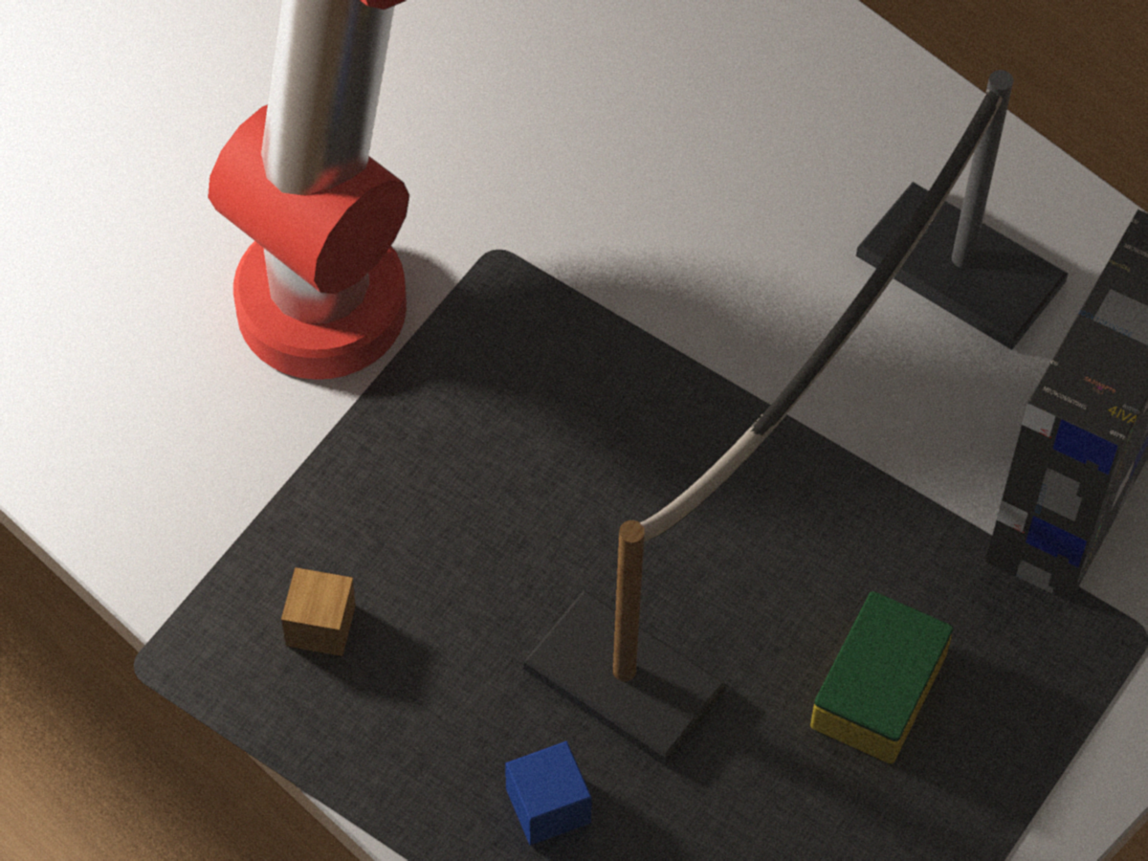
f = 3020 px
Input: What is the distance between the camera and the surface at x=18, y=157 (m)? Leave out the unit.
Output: 2.11
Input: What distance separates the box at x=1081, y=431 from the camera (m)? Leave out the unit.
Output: 1.78
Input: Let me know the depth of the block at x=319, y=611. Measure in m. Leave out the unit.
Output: 1.89
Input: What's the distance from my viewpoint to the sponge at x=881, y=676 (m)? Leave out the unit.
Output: 1.87
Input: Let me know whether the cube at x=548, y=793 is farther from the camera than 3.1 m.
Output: No
